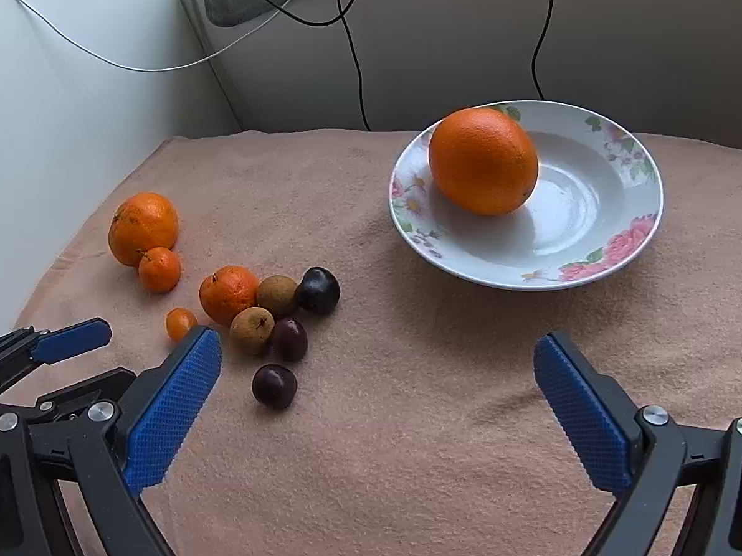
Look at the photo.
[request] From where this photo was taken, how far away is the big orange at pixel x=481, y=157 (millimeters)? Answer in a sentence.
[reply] From the viewpoint of this photo, the big orange at pixel x=481, y=157 is 201 mm away.
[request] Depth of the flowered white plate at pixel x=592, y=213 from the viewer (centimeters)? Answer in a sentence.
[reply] From the viewpoint of this photo, the flowered white plate at pixel x=592, y=213 is 21.8 cm away.
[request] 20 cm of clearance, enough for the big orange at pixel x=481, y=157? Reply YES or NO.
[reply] YES
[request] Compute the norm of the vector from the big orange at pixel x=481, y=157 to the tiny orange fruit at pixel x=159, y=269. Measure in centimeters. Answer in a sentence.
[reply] A string stretched from the big orange at pixel x=481, y=157 to the tiny orange fruit at pixel x=159, y=269 would measure 25.0 cm.
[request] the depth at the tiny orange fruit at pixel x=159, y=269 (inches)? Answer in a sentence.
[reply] Measured from the camera, the tiny orange fruit at pixel x=159, y=269 is 10.6 in away.
